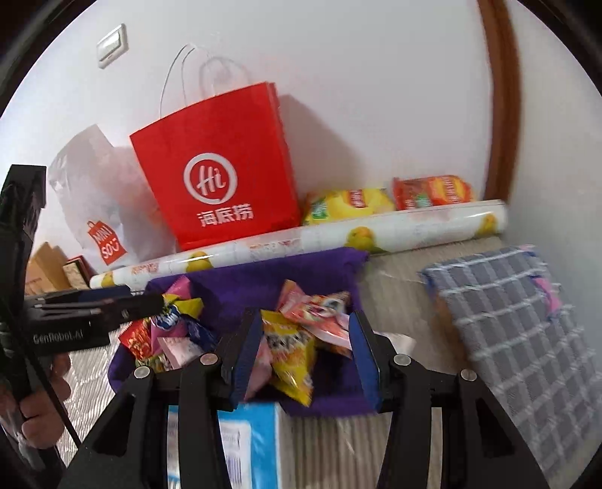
Input: Please report the distance between the lens and the spot at column 483, row 203. Use mm. Answer in a sentence.
Output: From the viewpoint of this photo, the spot at column 483, row 203 is 317 millimeters away.
Input: please estimate depth for the spot at column 338, row 374
Use mm. Answer in a sentence.
Output: The distance from the camera to the spot at column 338, row 374 is 213 millimeters.
Input: Please verify whether the lens is less than 500 millimeters from the spot at column 279, row 326.
Output: Yes.
Input: Need depth of the spot at column 300, row 307 from the camera. Use mm. Answer in a sentence.
Output: From the lens, the spot at column 300, row 307 is about 220 millimeters away.
Input: In this picture, how far from the camera is the spot at column 274, row 132, in mm? Answer in a sentence.
Output: The spot at column 274, row 132 is at a depth of 273 millimeters.
Input: What's the z-distance of the spot at column 485, row 223 from the camera, in mm? Answer in a sentence.
Output: Relative to the camera, the spot at column 485, row 223 sits at a depth of 310 millimeters.
